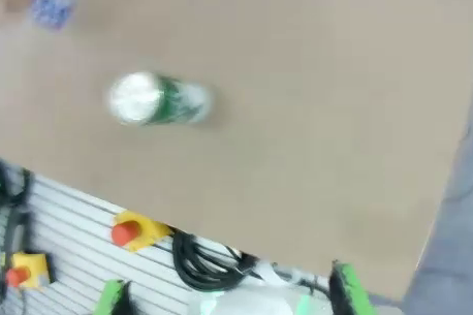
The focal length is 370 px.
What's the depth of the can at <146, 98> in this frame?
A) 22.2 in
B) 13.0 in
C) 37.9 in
B
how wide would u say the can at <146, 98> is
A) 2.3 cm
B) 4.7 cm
B
